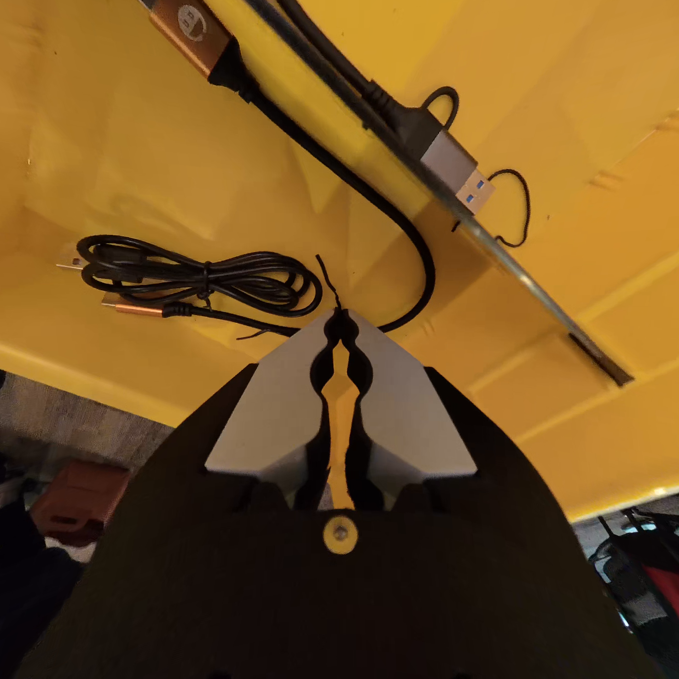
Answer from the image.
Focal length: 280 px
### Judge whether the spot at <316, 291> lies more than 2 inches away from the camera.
yes

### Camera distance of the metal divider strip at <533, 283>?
2.6 inches

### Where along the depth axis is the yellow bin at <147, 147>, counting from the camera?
4.2 inches

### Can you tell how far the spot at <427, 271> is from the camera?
5.4 inches

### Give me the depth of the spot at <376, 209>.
4.9 inches

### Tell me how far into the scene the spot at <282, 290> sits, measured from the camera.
5.5 inches

